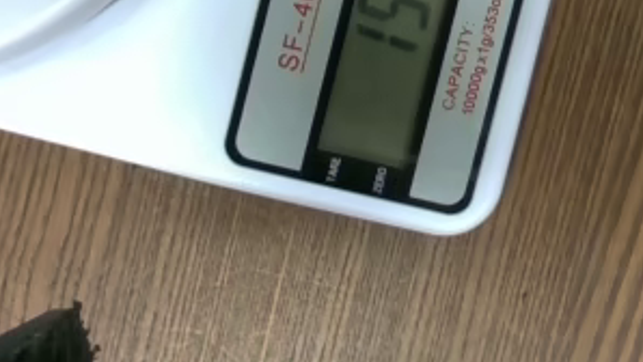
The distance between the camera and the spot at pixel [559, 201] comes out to 7in.
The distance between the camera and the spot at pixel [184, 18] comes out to 6in.
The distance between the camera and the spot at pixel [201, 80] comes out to 6in.
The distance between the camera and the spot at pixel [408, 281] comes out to 7in.
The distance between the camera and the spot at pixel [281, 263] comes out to 7in.
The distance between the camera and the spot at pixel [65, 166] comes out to 7in.
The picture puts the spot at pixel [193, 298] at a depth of 7in.
